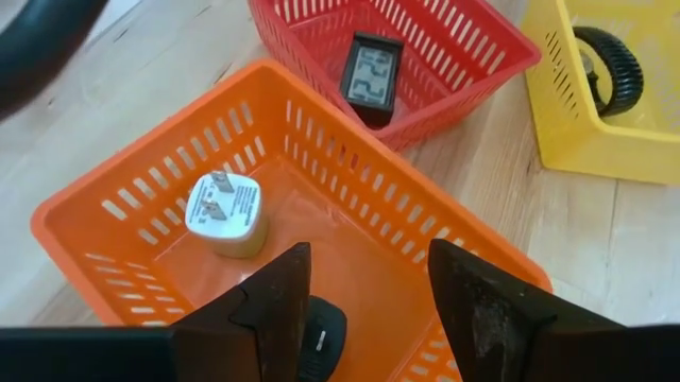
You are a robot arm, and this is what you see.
Q1. Measure the straight-line distance from the orange basket @ <126, 202> to the white plug @ <226, 212>. Measure in m.
A1. 0.040

Q2. What's the camera depth reading for the orange basket @ <126, 202>? Measure in m.
A2. 0.141

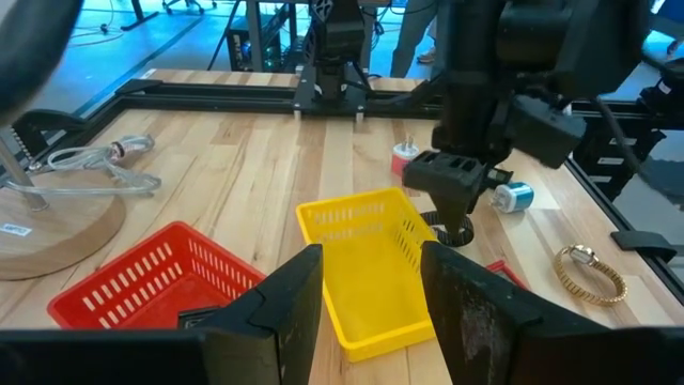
Q3. Measure the straight-line distance from the red basket @ <140, 280> to the spot at <504, 145>. Measure in m.
A3. 0.334

Q4. What's the camera depth reading for the red basket @ <140, 280>? Measure in m.
A4. 0.297

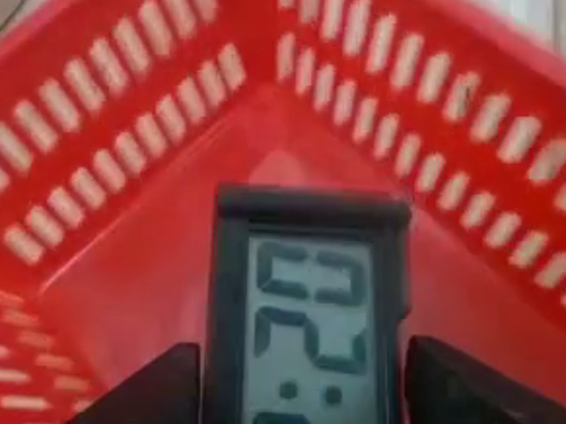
Q5. Measure the straight-line distance from the spot at <69, 37> to the small black digital clock @ <308, 288>. Measure in m.
A5. 0.078

Q6. What's the camera depth reading for the small black digital clock @ <308, 288>? Measure in m.
A6. 0.102

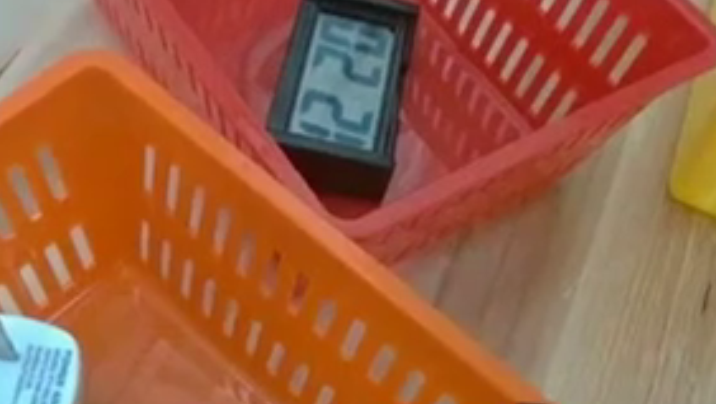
Q7. Measure the straight-line distance from the spot at <13, 334> to the black digital clock @ <341, 85>. Measure in m.
A7. 0.116

Q8. What's the camera depth reading for the black digital clock @ <341, 85>? Measure in m.
A8. 0.233

